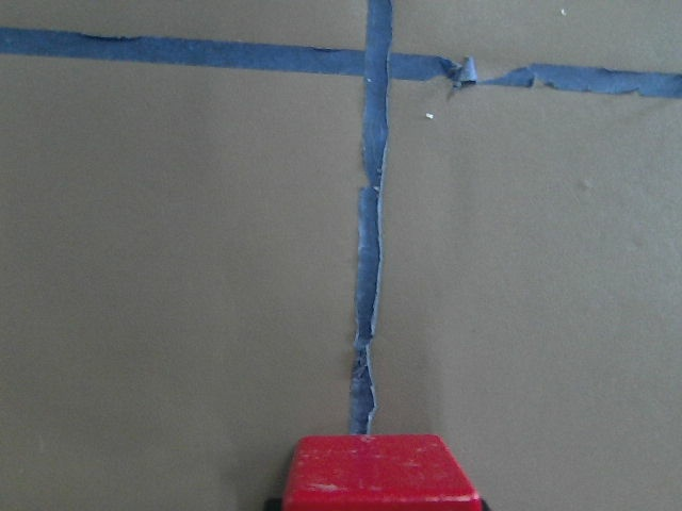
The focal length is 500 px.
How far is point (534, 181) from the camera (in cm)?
18.7
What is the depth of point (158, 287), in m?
0.177
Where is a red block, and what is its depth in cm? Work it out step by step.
Position in the image: (358, 473)
Endpoints: (290, 473), (464, 473)
Size in pixels = 464 - 290 = 174 px
Real size: about 4.8 cm
Distance = focal length * real size / size in pixels = 500 * 4.8 / 174 = 13.8 cm
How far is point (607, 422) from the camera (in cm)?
18.2
